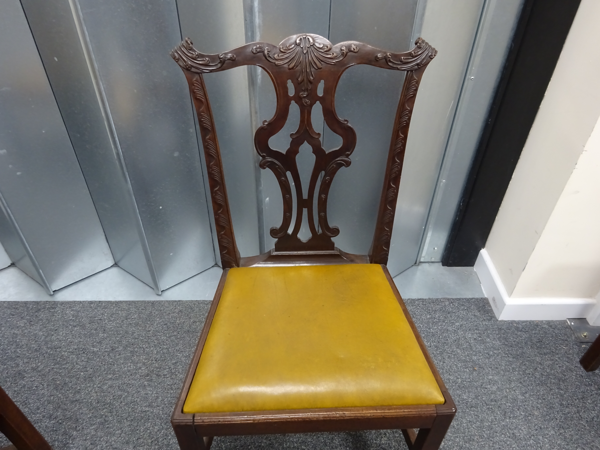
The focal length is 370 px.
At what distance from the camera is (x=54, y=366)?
128 cm

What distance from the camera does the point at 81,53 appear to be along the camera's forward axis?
42.7 inches

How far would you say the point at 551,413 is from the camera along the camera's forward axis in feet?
3.75

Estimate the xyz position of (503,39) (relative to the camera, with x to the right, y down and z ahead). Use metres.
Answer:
(0.66, -0.60, 1.20)

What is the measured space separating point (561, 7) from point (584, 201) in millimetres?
588

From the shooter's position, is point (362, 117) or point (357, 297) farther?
point (362, 117)

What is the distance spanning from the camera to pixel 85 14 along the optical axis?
1.00 meters

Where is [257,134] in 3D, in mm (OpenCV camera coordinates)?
(-100, -214, 875)

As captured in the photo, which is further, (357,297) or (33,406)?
(33,406)

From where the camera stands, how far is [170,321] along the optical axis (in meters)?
1.44

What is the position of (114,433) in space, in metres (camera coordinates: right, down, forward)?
(-0.55, 0.62, 1.10)

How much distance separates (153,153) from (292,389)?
935 millimetres

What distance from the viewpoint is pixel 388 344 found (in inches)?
30.8

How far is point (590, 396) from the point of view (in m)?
1.19

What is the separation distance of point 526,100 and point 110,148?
1436 mm

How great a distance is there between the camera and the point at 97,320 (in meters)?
1.45

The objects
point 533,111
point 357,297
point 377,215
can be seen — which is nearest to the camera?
point 357,297

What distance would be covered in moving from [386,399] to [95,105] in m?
1.21

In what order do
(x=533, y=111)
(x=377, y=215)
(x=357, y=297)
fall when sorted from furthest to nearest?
1. (x=533, y=111)
2. (x=377, y=215)
3. (x=357, y=297)

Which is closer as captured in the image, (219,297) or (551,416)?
(219,297)

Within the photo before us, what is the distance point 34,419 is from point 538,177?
180 centimetres

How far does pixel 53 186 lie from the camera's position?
1.41 metres

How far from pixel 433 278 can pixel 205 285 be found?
1.00 meters
